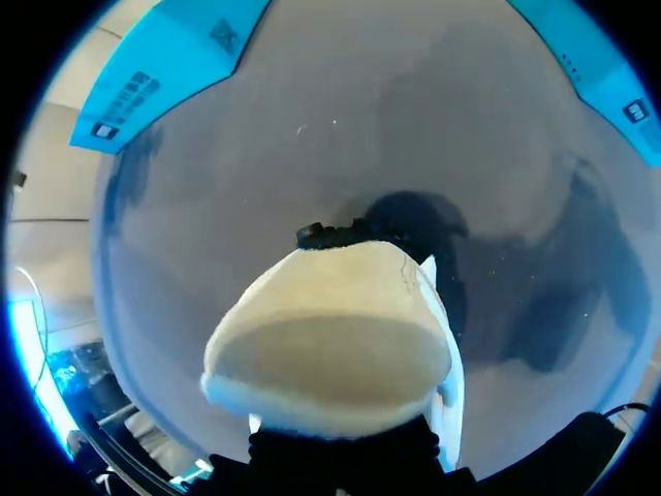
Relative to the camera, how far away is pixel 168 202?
17.2 centimetres

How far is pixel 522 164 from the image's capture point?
11.3 centimetres

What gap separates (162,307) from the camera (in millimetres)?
183

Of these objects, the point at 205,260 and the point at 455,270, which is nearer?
the point at 455,270

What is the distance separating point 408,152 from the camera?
129mm

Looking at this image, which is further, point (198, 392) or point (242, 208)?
point (198, 392)

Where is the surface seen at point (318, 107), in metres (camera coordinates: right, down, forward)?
(-0.020, -0.111, 0.138)

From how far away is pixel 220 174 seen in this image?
0.156 m

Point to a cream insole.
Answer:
(331,346)

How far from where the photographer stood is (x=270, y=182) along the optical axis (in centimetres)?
14.8

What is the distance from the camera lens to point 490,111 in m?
0.114

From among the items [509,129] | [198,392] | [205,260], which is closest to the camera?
[509,129]

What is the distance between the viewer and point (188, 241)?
167 millimetres

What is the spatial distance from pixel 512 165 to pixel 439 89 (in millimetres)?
80

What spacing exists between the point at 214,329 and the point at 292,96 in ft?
0.705

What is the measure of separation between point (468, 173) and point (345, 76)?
12.1 centimetres

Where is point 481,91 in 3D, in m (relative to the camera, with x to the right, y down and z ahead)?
(0.111, -0.133, 0.113)

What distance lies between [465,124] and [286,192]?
0.140 m
